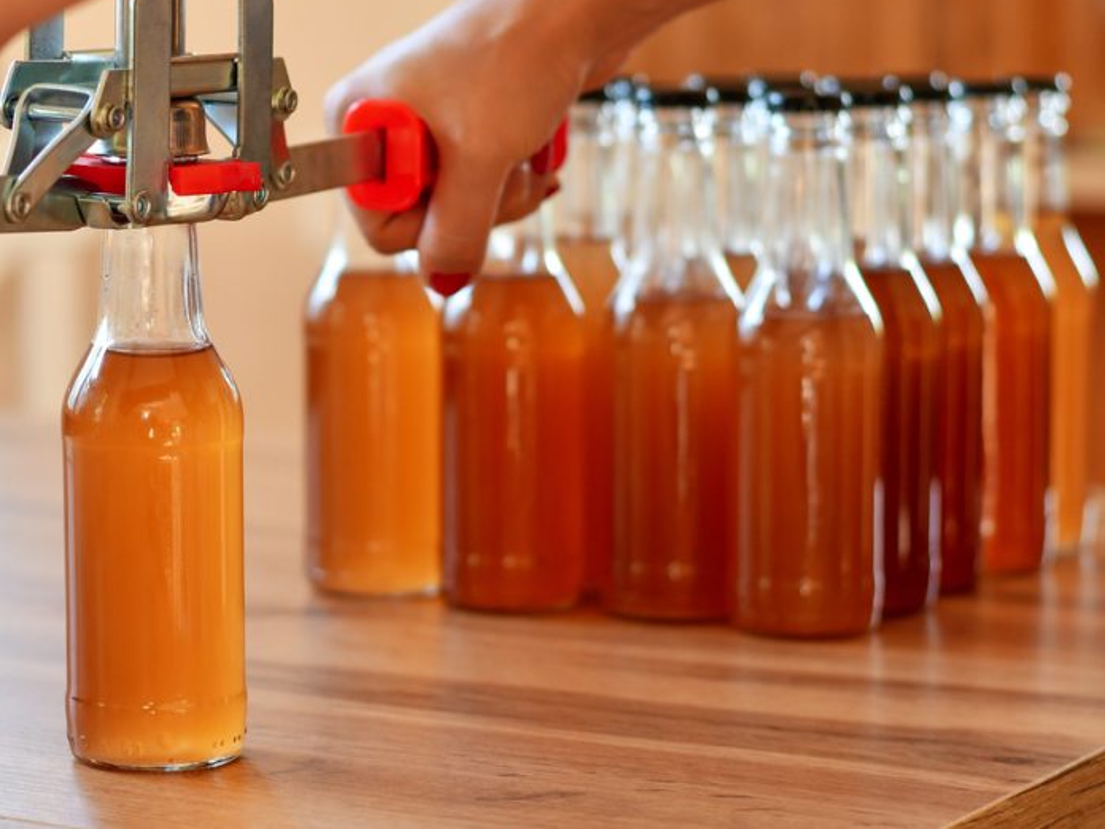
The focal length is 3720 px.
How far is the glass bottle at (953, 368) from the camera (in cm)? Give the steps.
Edges: (933, 77), (972, 591)
Physical size ≈ 22.7 cm
Size in pixels = √((972 − 933)² + (591 − 77)²) = 515 px
Depth = focal length × physical size / size in pixels = 3720 × 22.7 / 515 = 164.0 cm
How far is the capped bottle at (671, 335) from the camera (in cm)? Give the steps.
Edges: (681, 106), (664, 623)
Physical size ≈ 22.0 cm
Size in pixels = √((681 − 664)² + (623 − 106)²) = 517 px
Depth = focal length × physical size / size in pixels = 3720 × 22.0 / 517 = 158.3 cm
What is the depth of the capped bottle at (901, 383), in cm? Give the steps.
Edges: (877, 78), (921, 613)
Physical size ≈ 22.9 cm
Size in pixels = √((921 − 877)² + (613 − 78)²) = 537 px
Depth = focal length × physical size / size in pixels = 3720 × 22.9 / 537 = 158.6 cm
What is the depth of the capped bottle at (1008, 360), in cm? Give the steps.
Edges: (1002, 89), (1018, 576)
Physical size ≈ 22.2 cm
Size in pixels = √((1018 − 1002)² + (576 − 89)²) = 487 px
Depth = focal length × physical size / size in pixels = 3720 × 22.2 / 487 = 169.6 cm
